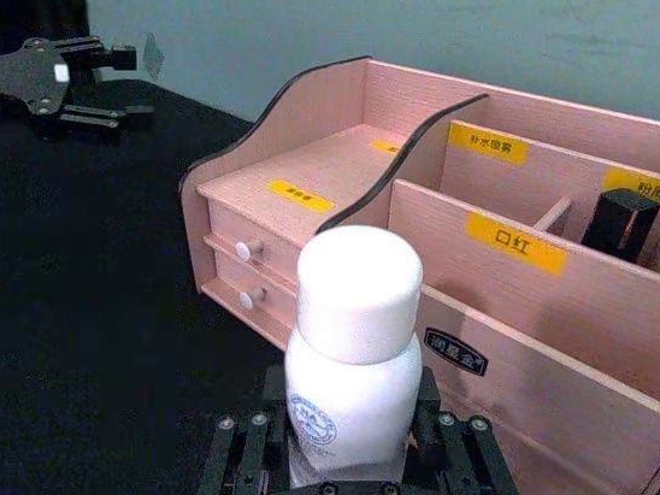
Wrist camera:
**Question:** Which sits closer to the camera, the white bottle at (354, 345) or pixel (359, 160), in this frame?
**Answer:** The white bottle at (354, 345) is the nearer one.

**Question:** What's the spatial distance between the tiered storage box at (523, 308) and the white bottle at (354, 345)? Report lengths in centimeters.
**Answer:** My estimate is 16 centimeters.

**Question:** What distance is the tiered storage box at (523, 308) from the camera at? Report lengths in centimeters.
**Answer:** I'd say 24 centimeters.

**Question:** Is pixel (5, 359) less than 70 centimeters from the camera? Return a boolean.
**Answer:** True

